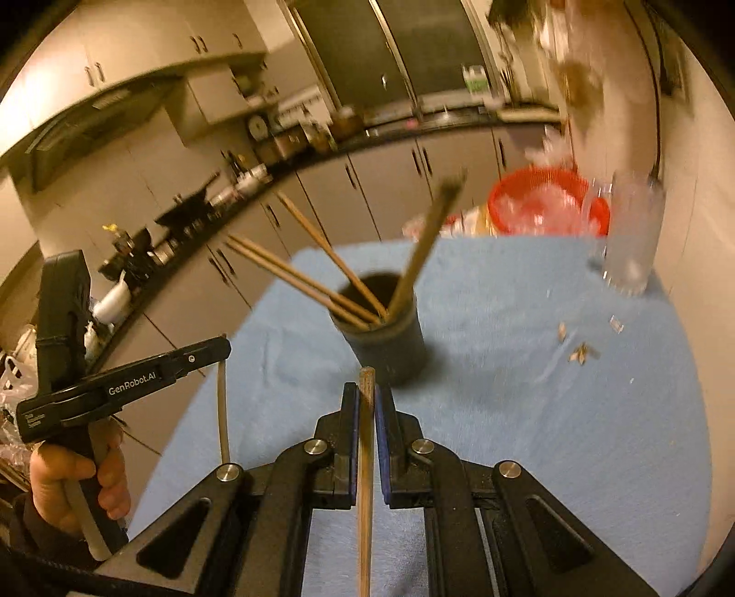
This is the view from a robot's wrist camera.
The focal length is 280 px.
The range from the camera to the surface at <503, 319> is 313 mm.
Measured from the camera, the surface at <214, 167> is 1511 mm away.
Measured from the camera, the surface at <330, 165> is 1384 mm away.
